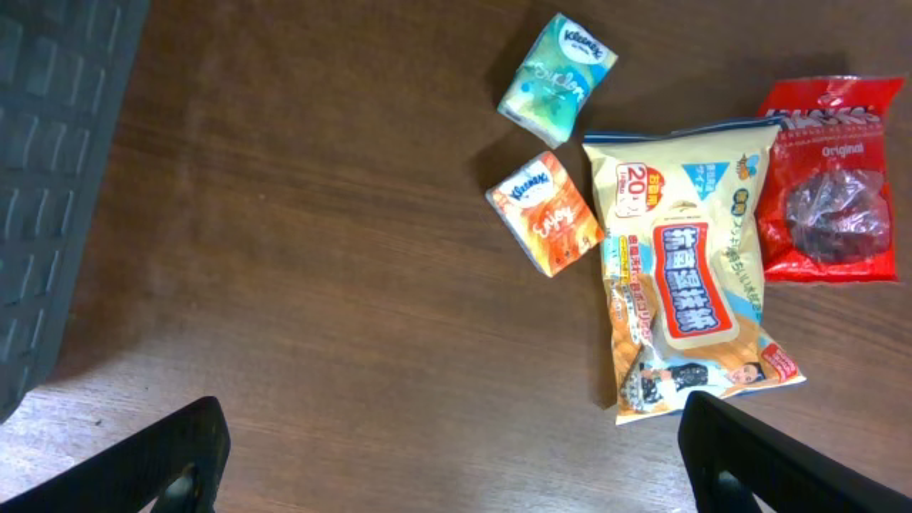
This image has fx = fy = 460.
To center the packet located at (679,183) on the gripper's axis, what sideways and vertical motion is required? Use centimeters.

Right: 15.6cm, then down: 2.4cm

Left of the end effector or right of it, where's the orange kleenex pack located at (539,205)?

Right

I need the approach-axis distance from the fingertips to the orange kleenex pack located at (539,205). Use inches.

9.2in

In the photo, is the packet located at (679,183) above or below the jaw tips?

Above

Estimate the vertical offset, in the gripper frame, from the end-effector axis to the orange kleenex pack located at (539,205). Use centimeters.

Down: 3.7cm

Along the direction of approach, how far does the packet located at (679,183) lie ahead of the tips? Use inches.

9.6in

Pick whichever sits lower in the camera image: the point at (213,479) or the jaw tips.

The point at (213,479)

